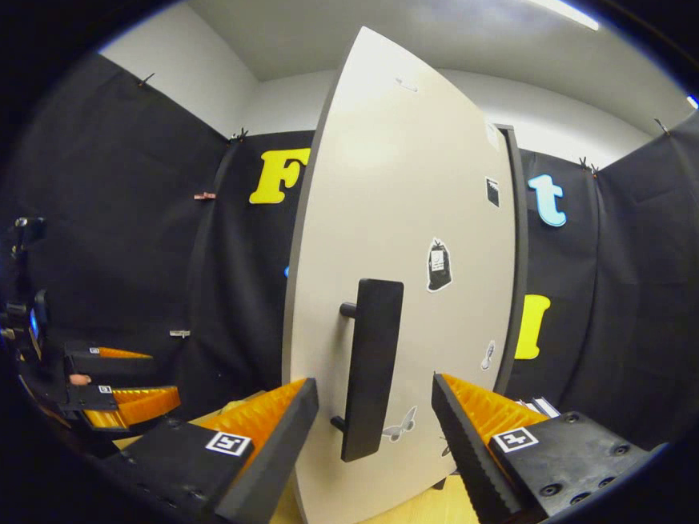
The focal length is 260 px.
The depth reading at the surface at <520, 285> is 14.1 inches.
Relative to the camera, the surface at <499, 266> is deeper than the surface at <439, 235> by 3.6 inches.
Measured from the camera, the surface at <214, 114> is 47.0 inches away.
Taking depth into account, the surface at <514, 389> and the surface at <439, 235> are 40.6 inches apart.
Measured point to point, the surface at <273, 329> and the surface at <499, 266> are 32.4 inches apart.
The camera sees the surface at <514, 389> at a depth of 31.0 inches.
